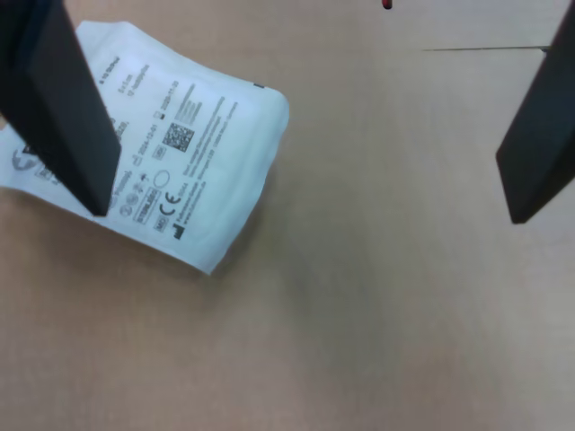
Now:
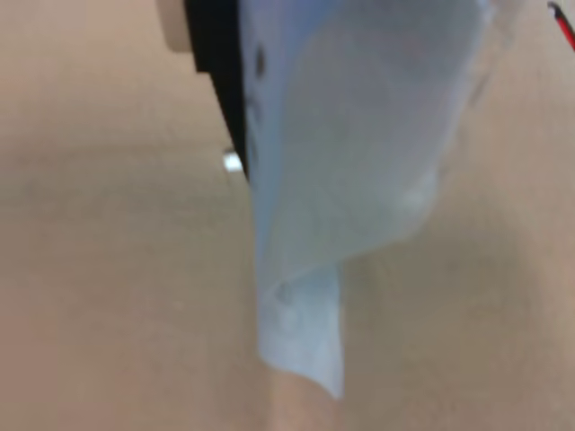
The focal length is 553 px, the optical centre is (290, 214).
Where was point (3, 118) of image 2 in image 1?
out of view
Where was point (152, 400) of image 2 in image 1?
[27, 234]
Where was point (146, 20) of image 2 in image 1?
out of view
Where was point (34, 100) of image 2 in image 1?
out of view
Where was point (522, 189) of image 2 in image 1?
[315, 110]
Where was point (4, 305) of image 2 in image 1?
out of view
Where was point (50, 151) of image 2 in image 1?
out of view
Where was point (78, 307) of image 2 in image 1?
out of view
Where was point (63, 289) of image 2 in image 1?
out of view
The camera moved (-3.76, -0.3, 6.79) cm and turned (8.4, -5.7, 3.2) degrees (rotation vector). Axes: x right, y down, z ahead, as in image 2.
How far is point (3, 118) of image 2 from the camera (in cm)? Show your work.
In image 1: out of view, so can't triangulate
Depth: about 16.0 cm
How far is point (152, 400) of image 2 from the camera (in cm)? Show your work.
In image 1: (27, 234)
Lens distortion: small
Without the rotation = (27, 234) rotated by (-8.4, 5.7, -3.2) degrees = (91, 327)
Parallax in y = 327 - 400 = -73 px
Pixels from centre = 327 - 214 = 113 px
Depth = (focal length * move down - pixels from centre * move ahead) / parallax = (553 * (-0.3) - 113 * 6.79) / (-73) = (-165.9 - 767.27) / (-73) = -933.17 / (-73) = 12.8 cm
